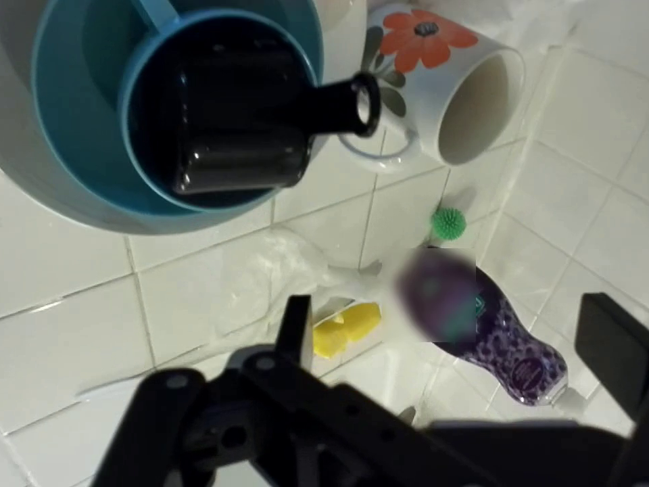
Let me check the distance from the spot at (493,302) to the spot at (173,465).
1. 10.9 inches
2. 3.4 inches
3. 6.1 inches
4. 19.5 inches
4
Let me check the distance from the spot at (567,343) to the spot at (197,302).
1. 4.8 inches
2. 9.7 inches
3. 19.7 inches
4. 2.4 inches
3
Let me check the distance from the spot at (4,326) to the spot at (213,299).
1. 5.8 inches
2. 10.7 inches
3. 3.2 inches
1
Judging by depth only, is the spot at (213,299) nearer to the viewer than the spot at (567,343)?
1. No
2. Yes
2
Quick sanity check: the spot at (493,302) more than 10 inches out from the camera?
1. Yes
2. No
1
